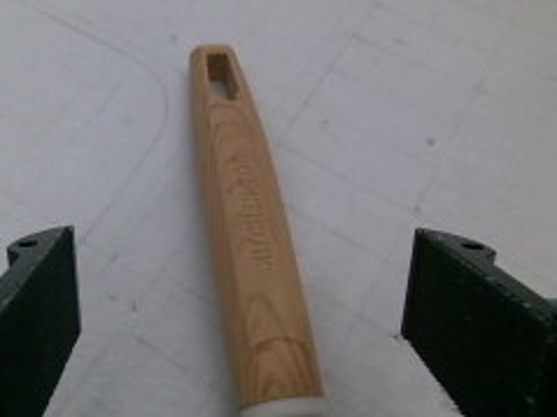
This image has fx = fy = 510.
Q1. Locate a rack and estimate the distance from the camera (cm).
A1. I can't see the rack here.

Q2. Locate the wooden handle and estimate the distance from the camera (cm).
A2. column 255, row 245, 13 centimeters

